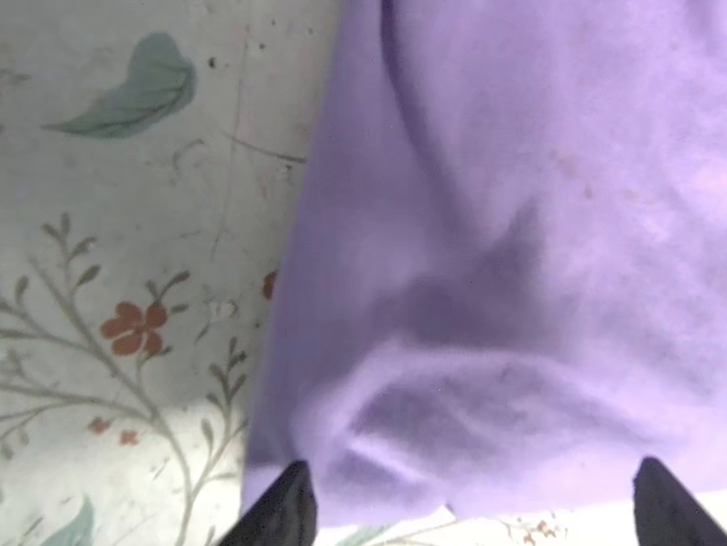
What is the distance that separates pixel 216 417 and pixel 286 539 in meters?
0.044

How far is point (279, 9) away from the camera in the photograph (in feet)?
0.334

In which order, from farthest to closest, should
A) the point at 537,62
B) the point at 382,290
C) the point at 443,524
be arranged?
the point at 443,524, the point at 382,290, the point at 537,62

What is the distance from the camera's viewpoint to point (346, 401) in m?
0.122

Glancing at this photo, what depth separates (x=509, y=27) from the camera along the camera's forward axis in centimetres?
9.2

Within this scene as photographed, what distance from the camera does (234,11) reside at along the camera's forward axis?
0.333 feet

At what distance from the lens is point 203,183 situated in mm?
111

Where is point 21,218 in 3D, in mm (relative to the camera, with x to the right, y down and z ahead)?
(-65, -11, 109)

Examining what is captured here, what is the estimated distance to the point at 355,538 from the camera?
14.4cm

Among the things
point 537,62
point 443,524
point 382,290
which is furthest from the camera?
point 443,524

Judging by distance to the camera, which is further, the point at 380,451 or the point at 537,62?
the point at 380,451

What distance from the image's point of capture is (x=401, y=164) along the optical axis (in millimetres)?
109

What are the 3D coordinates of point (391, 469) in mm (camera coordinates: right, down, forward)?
(9, 49, 129)

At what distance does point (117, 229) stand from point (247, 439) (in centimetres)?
5.6

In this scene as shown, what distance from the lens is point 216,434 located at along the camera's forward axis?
0.128 meters

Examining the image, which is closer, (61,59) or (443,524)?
(61,59)

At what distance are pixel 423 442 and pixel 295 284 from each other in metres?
0.053

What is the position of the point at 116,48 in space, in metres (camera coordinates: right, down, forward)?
(-0.047, -0.042, 0.102)

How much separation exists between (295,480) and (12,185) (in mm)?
77

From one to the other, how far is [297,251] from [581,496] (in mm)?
118

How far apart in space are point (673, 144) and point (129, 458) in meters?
0.146

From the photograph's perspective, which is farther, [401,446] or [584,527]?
[584,527]

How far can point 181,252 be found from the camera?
115mm
